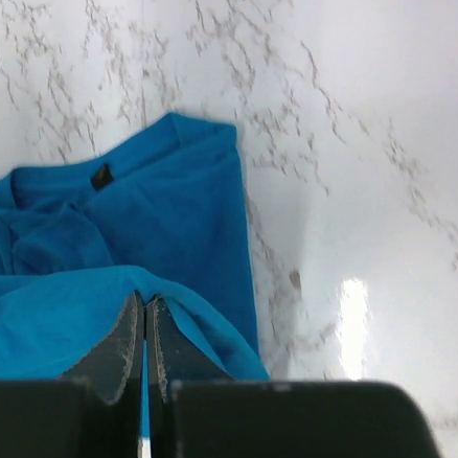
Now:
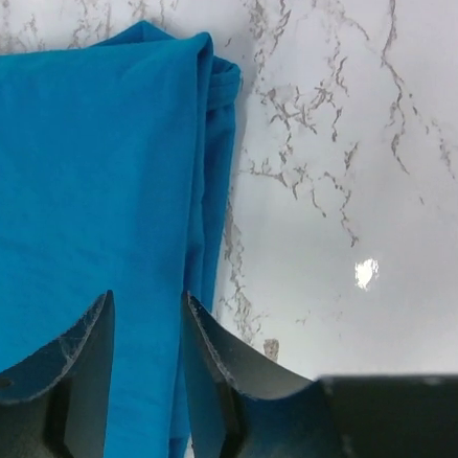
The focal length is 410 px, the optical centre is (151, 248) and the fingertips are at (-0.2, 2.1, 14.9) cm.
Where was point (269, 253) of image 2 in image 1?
[277, 213]
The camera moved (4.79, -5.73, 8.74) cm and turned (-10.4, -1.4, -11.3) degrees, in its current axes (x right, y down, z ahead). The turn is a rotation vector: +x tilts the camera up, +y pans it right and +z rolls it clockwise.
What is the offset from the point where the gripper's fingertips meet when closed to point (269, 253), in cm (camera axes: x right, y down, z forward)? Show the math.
In image 1: (277, 213)
Lens distortion: small
Corrected for the turn = (277, 213) rotated by (10.4, 1.4, 11.3) degrees = (304, 164)
Disparity in y = 164 - 253 = -89 px
Pixels from centre = 164 - 248 = -84 px
Depth = (focal length · move down - pixels from centre · move ahead) / disparity = (410 · (-5.73) - (-84) · 8.74) / (-89) = (-2349.3 - (-734.16)) / (-89) = -1615.14 / (-89) = 18.1 cm
Right of the camera = (x - centre x) · depth / focal length = (269 - 151) · 18.1 / 410 = 5.2 cm
Down from the camera = (y - centre y) · depth / focal length = (253 - 248) · 18.1 / 410 = 0.2 cm
From the fingertips = (right, down, depth) - fingertips = (5.2, 0.2, 18.1) - (-0.2, 2.1, 14.9) = (5.4, -1.9, 3.2) cm
If I closed now, would that point be between the fingertips? no
